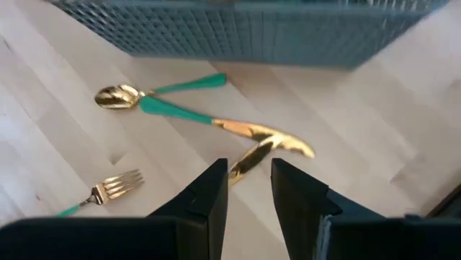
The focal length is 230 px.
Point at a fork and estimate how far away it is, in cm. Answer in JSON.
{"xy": [119, 184], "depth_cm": 31.0}
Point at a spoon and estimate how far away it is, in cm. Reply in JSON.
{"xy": [119, 97], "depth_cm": 30.7}
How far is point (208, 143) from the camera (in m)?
0.298
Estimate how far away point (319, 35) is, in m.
0.202
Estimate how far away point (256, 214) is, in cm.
28.2
